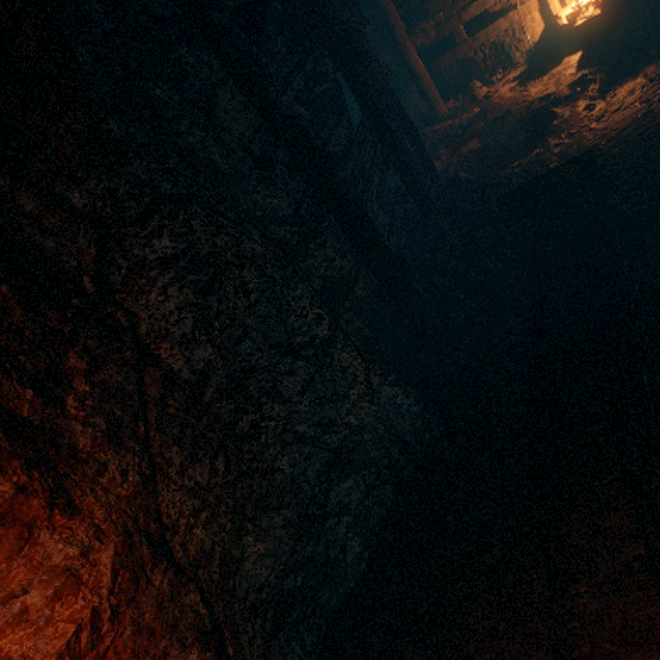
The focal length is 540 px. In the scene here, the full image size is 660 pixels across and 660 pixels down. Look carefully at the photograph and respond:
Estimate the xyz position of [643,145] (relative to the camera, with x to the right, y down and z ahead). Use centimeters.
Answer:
(409, -238, 690)

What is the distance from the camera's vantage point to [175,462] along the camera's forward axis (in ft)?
12.1

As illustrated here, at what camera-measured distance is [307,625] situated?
445cm

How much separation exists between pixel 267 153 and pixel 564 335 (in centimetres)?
338

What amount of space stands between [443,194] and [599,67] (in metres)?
3.43

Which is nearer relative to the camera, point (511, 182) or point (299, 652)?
point (299, 652)

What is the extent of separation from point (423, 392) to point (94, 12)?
443cm

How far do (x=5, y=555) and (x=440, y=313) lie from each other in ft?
17.7

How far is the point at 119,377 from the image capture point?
355cm

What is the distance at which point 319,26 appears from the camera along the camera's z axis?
631cm

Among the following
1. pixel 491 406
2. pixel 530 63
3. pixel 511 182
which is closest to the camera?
pixel 491 406

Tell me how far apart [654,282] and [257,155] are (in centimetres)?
404

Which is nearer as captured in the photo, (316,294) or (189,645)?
(189,645)

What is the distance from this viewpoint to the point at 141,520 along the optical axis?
3.22m

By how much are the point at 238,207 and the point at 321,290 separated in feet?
4.03

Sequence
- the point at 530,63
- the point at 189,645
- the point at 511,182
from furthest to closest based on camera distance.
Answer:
the point at 530,63 → the point at 511,182 → the point at 189,645

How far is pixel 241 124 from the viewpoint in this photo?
18.8 feet

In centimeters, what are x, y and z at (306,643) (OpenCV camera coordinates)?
(-20, 266, 436)

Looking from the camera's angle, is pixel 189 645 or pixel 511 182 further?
pixel 511 182

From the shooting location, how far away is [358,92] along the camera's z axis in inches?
305

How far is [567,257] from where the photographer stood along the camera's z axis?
251 inches

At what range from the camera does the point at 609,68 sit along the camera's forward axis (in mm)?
9360

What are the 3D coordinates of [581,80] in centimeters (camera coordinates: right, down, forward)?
(439, -427, 950)
